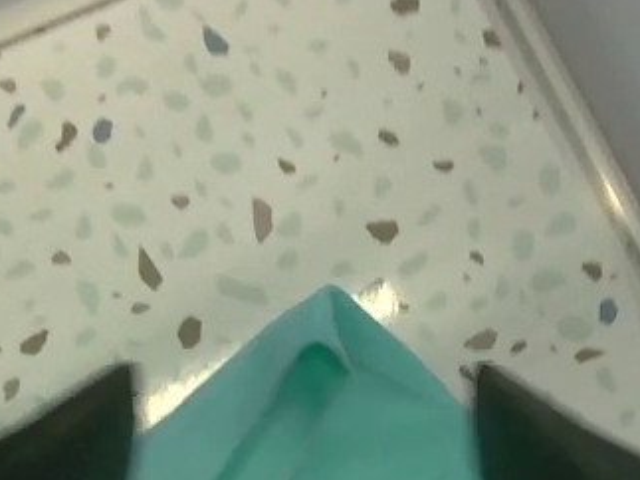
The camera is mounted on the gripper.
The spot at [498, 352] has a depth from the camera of 47.2 cm.
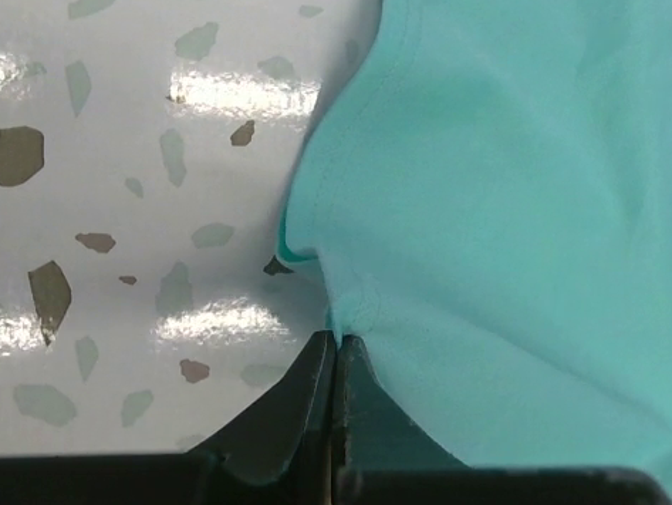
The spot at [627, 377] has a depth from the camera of 26.4 cm.
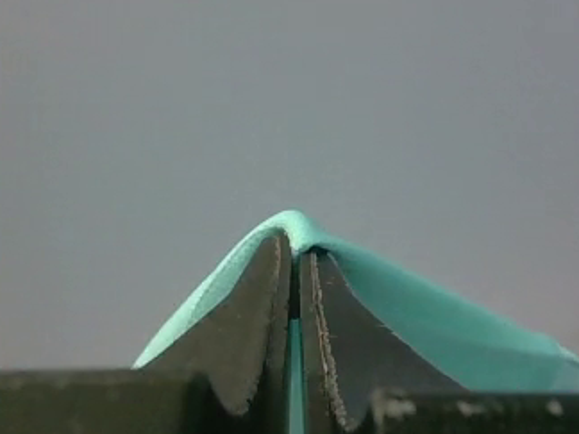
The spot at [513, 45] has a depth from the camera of 67.7 cm.
